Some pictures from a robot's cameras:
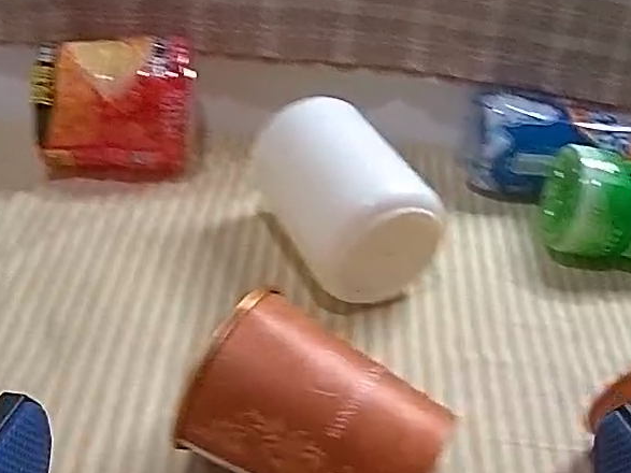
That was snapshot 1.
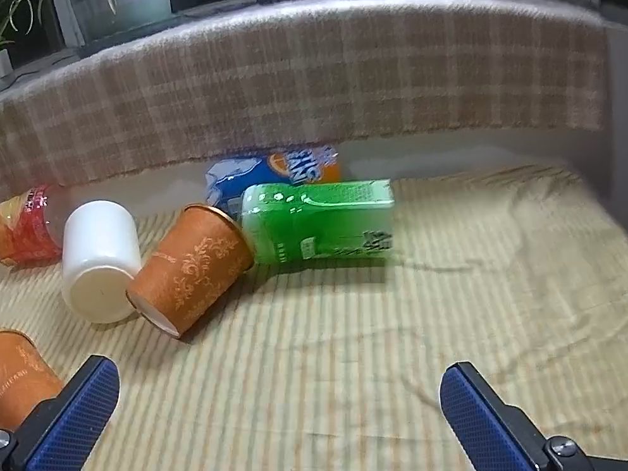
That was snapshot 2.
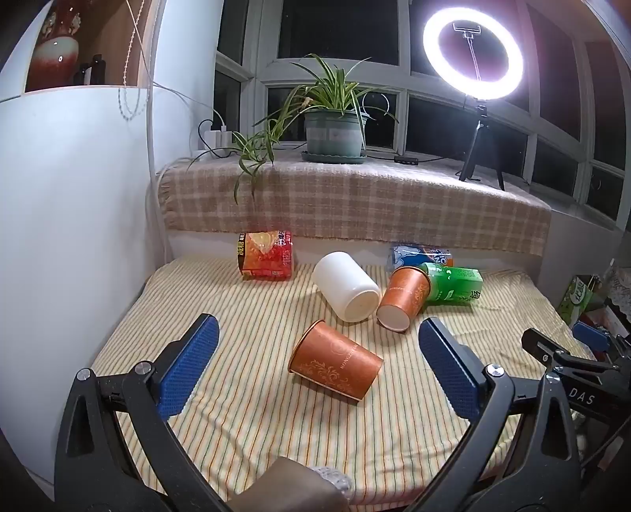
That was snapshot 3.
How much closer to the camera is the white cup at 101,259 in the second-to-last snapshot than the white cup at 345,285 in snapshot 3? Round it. 5 centimeters
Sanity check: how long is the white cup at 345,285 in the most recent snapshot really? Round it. around 12 centimeters
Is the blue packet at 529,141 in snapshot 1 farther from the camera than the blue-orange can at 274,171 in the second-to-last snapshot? yes
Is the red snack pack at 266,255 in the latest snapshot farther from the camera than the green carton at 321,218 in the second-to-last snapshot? yes
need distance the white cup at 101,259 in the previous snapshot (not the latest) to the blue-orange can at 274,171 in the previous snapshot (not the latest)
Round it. around 17 centimeters
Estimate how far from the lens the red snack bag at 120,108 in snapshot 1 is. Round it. around 37 centimeters
